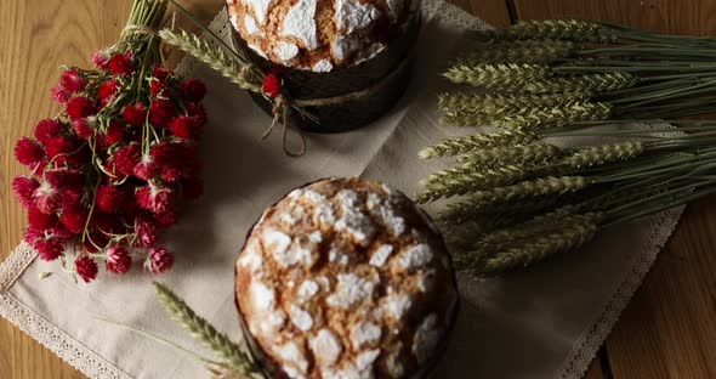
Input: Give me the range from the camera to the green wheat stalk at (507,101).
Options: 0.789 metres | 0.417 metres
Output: 0.789 metres
